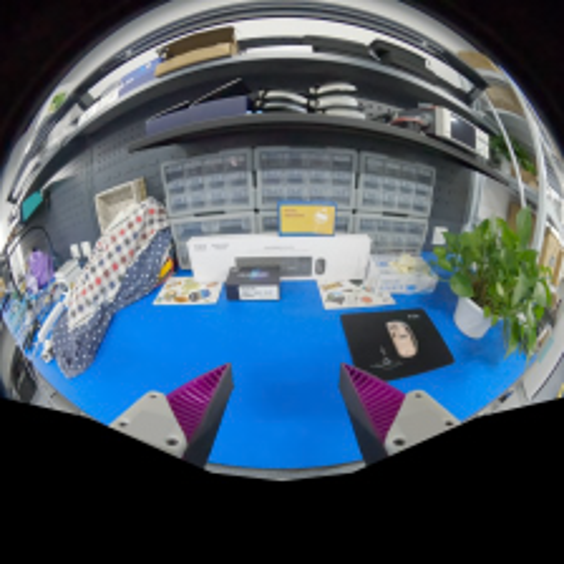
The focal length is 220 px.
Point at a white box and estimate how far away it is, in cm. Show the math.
Pixel: (338, 258)
Opposite edges: (192, 258), (369, 255)
Span in the image = sqrt((369 - 192)^2 + (258 - 255)^2) = 177 px
Actual span: about 52.9 cm
Distance = focal length * actual span / span in the image = 220 * 52.9 / 177 = 65.8 cm
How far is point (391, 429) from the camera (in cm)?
6.9
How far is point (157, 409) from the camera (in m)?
0.080
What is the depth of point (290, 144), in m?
0.646
